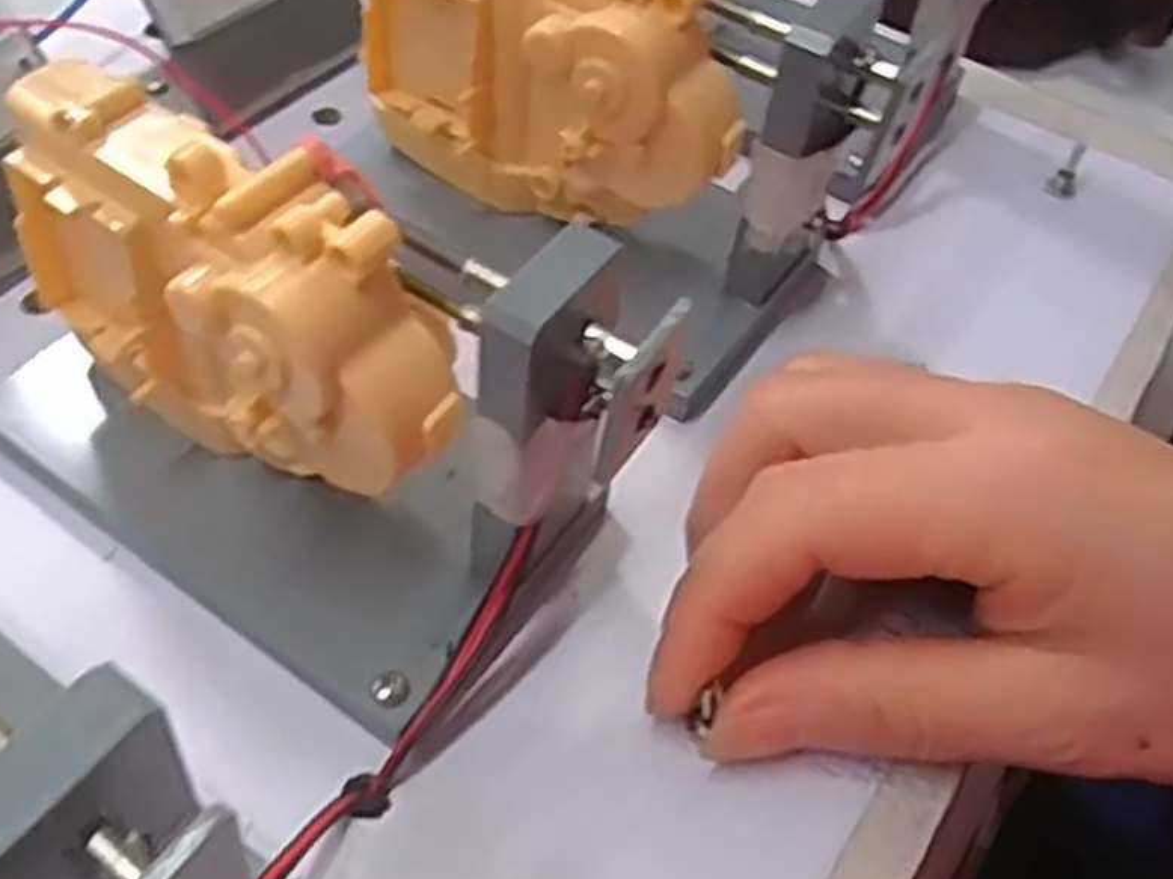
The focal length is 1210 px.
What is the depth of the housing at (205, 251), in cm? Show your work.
Edges: (14, 209), (458, 389)
True size: about 8.7 cm
Size in pixels = sqrt((458 - 14)^2 + (389 - 209)^2) = 479 px
Distance = focal length * true size / size in pixels = 1210 * 8.7 / 479 = 22.0 cm
